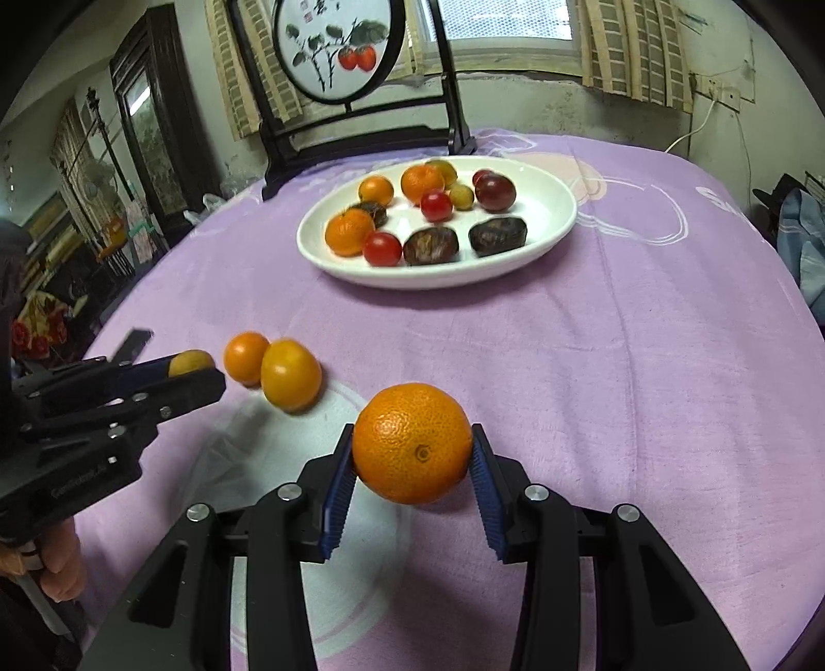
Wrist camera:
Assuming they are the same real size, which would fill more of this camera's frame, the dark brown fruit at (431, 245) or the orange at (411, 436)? the orange
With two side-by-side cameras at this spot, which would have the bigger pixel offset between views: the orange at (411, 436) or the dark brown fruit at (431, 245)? the orange
